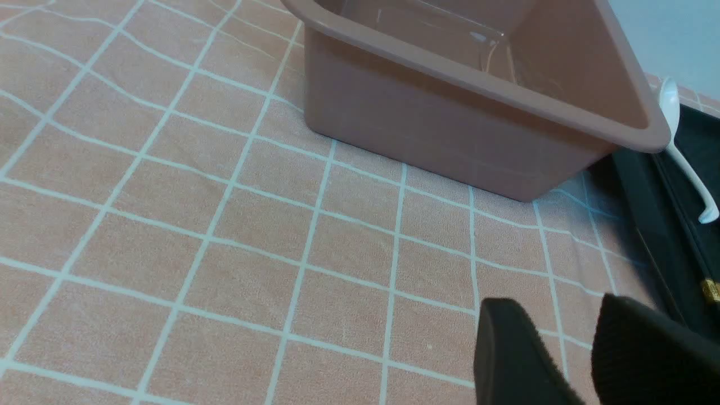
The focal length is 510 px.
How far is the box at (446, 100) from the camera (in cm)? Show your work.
Actual size ≈ 20.7 cm
Edge pixels: (305, 100), (657, 100)
Size in the image = 657 - 305 = 352 px
Distance = focal length × actual size / size in the image = 510 × 20.7 / 352 = 30.0 cm
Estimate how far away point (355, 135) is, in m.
0.310
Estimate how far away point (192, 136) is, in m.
0.280
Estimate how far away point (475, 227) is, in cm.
30.8
